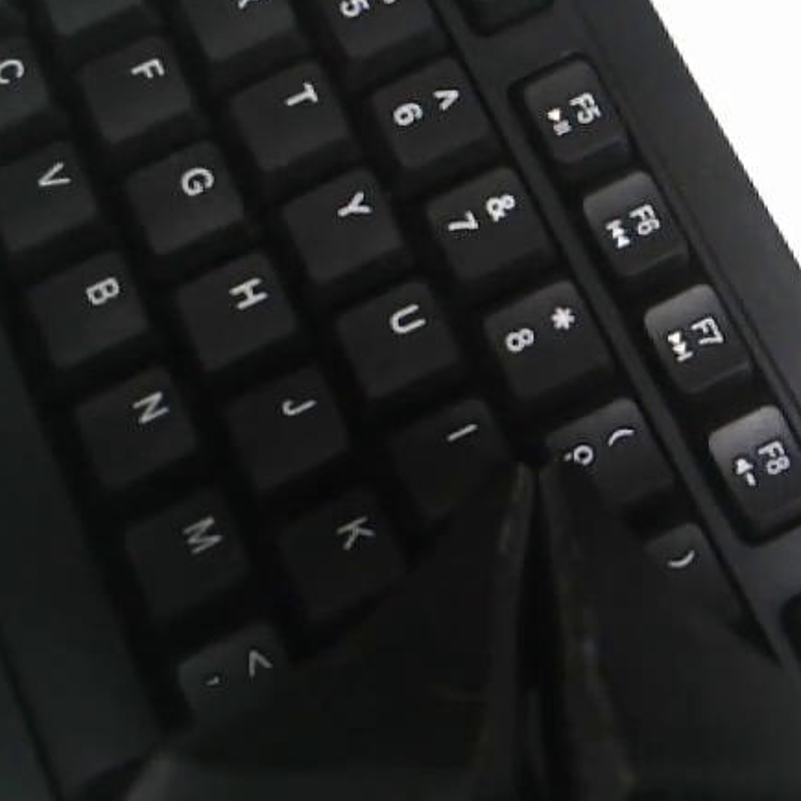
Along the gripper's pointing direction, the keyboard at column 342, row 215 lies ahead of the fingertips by 3cm.
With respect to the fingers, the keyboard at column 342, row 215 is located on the left.
